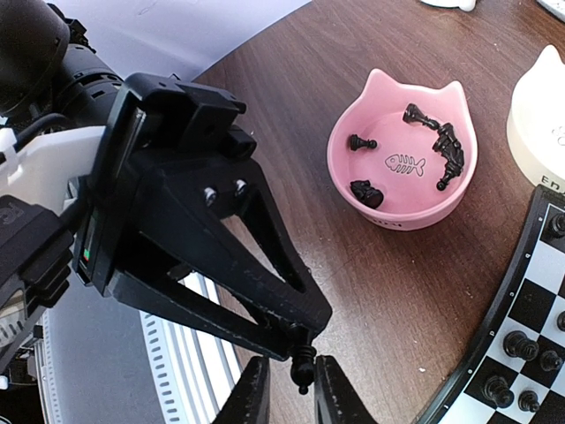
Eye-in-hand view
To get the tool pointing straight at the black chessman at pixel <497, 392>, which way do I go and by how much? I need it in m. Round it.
Right: 0.13 m, down: 0.07 m
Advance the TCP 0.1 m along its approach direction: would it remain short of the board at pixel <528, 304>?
No
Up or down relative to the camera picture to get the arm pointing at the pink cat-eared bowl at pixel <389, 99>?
Up
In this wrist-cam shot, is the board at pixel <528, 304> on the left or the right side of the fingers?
Right
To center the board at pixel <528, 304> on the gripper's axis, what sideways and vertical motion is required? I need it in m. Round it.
Right: 0.17 m, down: 0.04 m
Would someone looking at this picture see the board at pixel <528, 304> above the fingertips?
Yes
